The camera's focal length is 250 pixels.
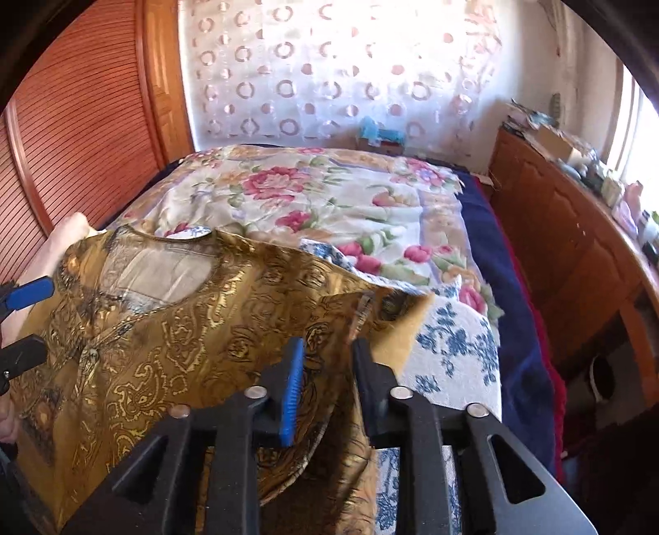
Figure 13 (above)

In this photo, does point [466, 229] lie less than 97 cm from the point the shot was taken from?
Yes

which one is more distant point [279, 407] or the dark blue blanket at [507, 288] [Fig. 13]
Farther: the dark blue blanket at [507, 288]

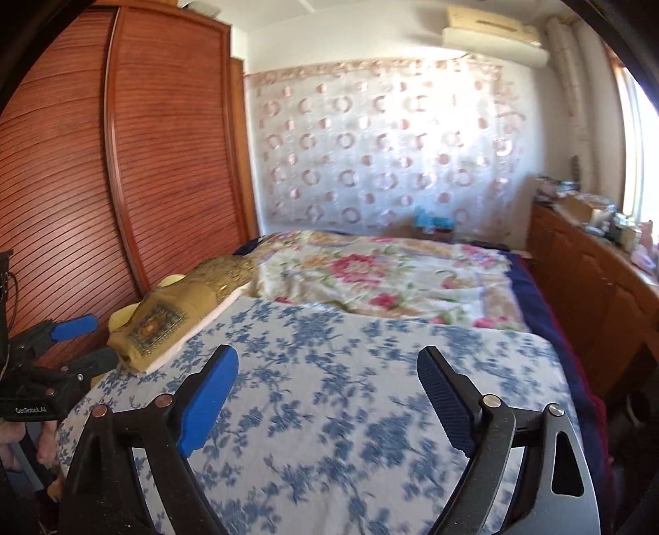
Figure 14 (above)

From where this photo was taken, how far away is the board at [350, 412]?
That's 24.9 cm.

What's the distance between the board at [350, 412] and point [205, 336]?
~26.0 cm

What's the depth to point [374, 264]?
It's 116.1 cm away.

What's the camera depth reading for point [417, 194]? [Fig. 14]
181.6 cm from the camera.

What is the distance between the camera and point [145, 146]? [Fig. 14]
Maybe 67.4 cm.

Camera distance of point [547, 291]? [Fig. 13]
Approximately 90.3 cm.

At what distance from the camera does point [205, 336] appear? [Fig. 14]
37.7 cm.

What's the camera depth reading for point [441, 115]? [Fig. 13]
It's roughly 133.6 cm from the lens.

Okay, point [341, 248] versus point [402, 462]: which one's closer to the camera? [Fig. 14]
Looks like point [402, 462].

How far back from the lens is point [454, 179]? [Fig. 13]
About 99.2 cm.

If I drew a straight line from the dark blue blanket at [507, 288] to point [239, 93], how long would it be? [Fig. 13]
Approximately 198.9 cm.

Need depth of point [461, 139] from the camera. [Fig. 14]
149.4 cm.

